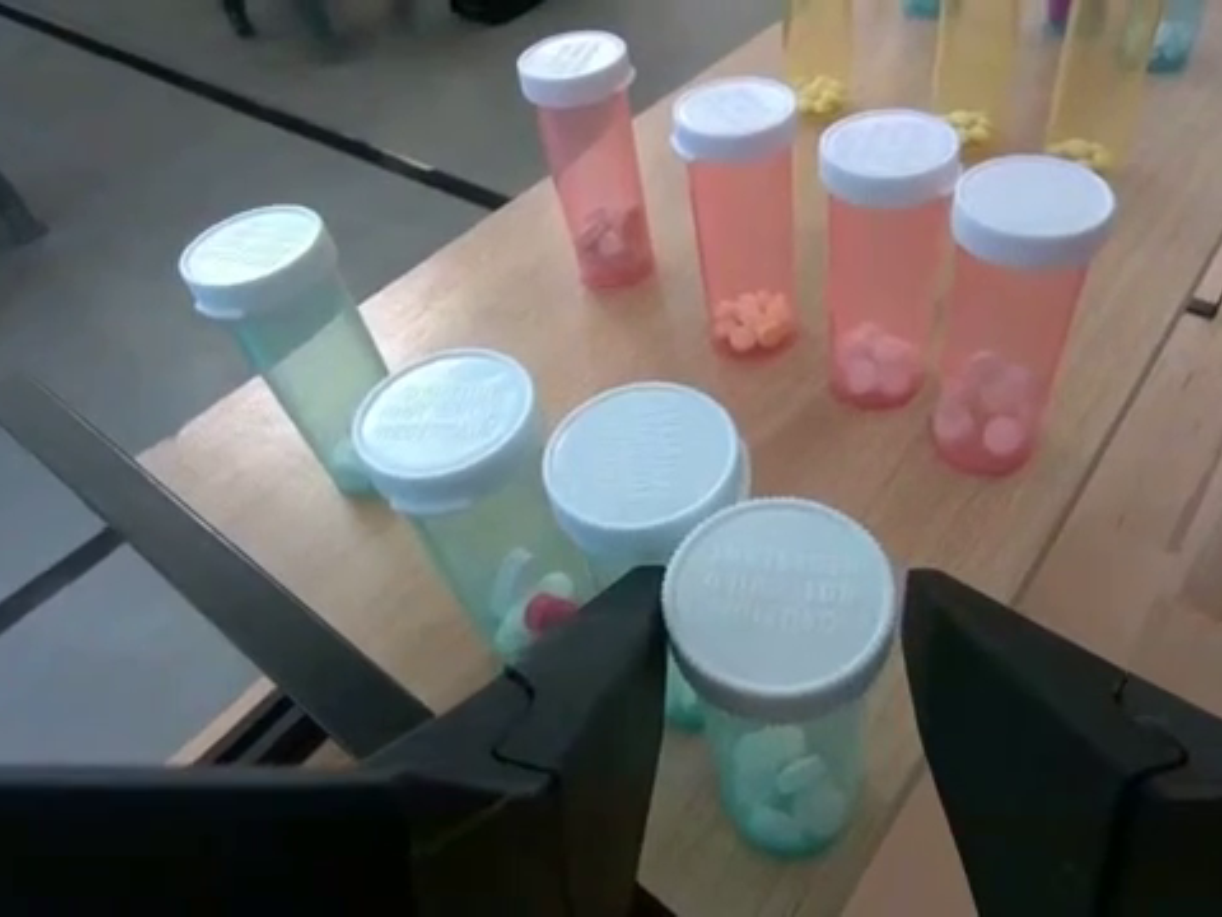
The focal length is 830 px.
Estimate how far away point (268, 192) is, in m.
2.285
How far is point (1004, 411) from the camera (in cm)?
16.7
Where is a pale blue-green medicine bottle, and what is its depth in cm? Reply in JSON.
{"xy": [258, 268], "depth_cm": 14.6}
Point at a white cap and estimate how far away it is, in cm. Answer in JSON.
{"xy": [780, 576], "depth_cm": 9.4}
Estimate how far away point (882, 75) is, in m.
0.302
